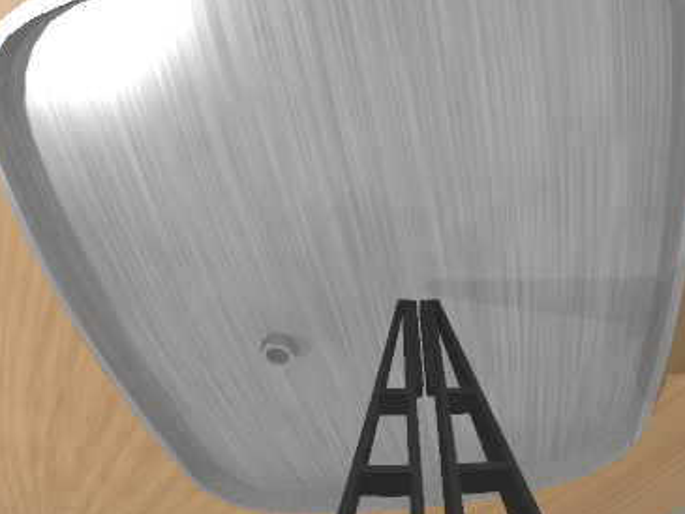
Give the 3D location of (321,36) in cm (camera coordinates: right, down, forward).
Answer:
(-0.5, -4.5, 9.3)

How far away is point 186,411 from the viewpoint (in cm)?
17.0

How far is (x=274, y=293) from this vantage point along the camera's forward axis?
0.436 ft

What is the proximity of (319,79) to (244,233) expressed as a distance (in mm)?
44

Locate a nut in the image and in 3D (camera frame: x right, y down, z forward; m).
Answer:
(278, 355), at (-0.019, 0.030, 0.145)

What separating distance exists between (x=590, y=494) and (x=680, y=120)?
194 mm

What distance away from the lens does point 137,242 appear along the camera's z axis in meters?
0.128

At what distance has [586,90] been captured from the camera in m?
0.095

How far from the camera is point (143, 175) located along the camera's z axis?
4.55 inches

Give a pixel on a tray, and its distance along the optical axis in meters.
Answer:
(370, 171), 0.110 meters

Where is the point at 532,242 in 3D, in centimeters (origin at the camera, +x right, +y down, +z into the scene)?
(4.8, -0.3, 11.8)

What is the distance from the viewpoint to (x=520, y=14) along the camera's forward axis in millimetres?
87

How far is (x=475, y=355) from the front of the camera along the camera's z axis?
142 millimetres

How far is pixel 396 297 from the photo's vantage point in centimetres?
13.1
